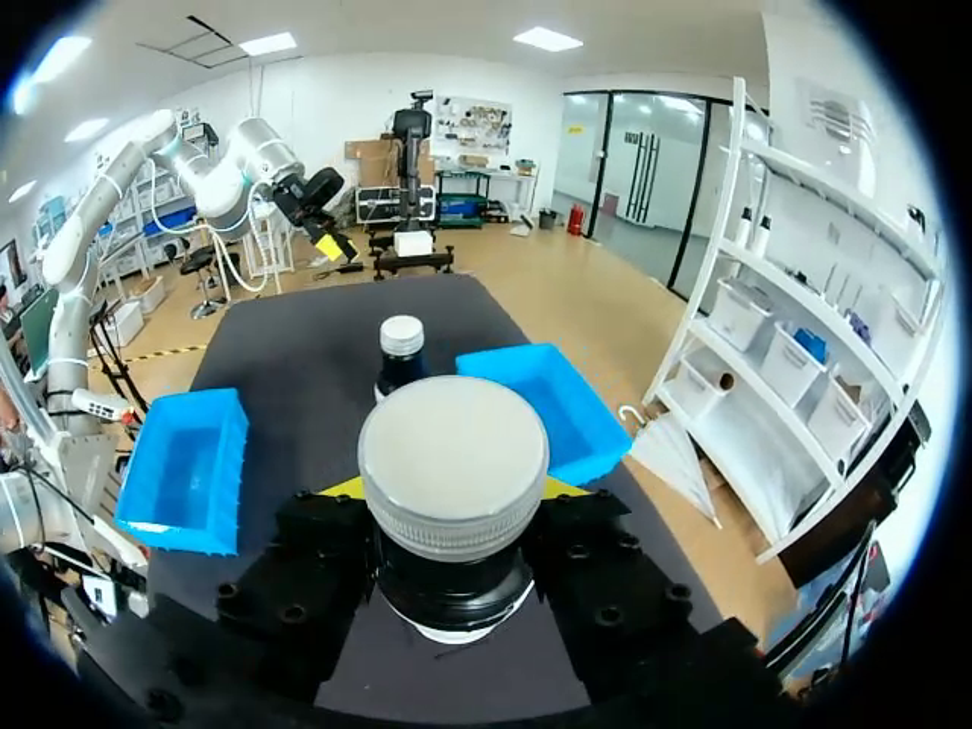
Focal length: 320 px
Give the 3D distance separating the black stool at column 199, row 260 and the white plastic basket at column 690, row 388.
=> 336.0cm
